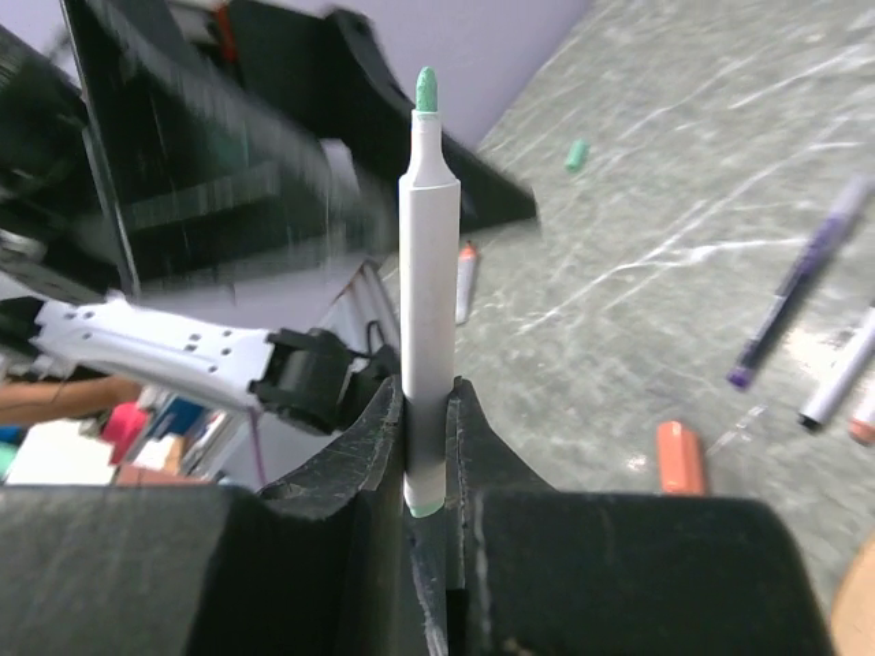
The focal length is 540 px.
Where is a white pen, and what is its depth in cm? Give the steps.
Position in the image: (425, 274)
Opposite edges: (401, 292), (455, 292)
Span in the image = 455 - 401 = 54 px
True span: about 1.2 cm
Depth = focal length * true span / span in the image = 540 * 1.2 / 54 = 12.0 cm
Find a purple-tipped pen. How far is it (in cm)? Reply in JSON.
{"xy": [793, 294], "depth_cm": 31.4}
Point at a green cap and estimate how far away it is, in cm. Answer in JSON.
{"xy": [577, 155], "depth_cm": 52.6}
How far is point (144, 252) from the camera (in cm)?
14.4
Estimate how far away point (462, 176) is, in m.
0.18
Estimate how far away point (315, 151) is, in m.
0.13
